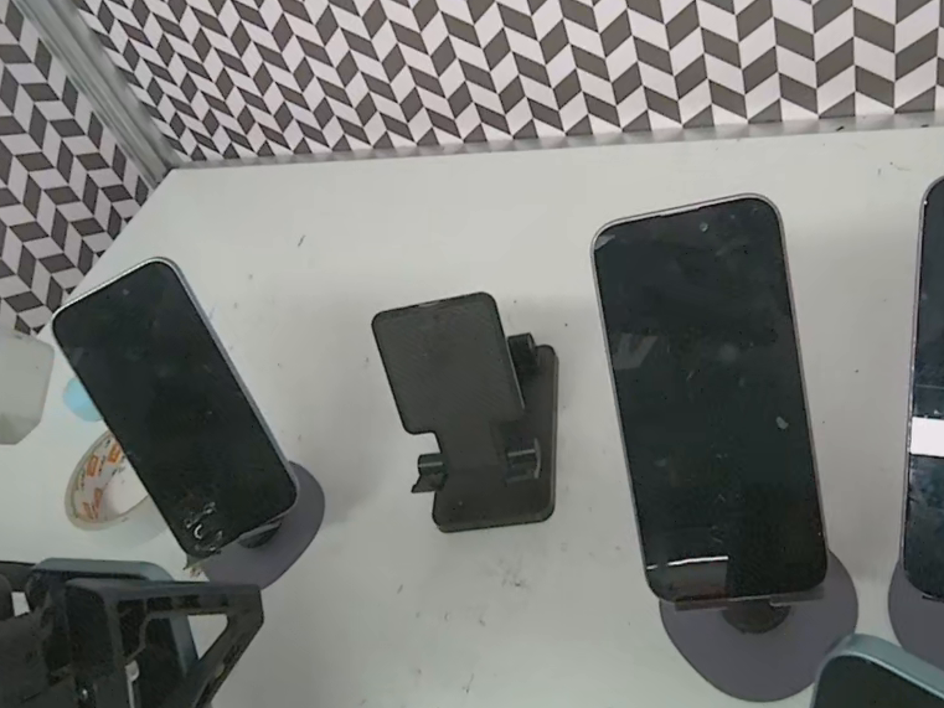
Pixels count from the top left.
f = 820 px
Given the phone stand at x=475, y=389 and the grey stand at x=756, y=654, the farther one from the lens is the phone stand.
The dark phone at x=135, y=339 is approximately 3 inches in width.
Looking through the camera, the dark phone at x=135, y=339 is about 17 inches away.
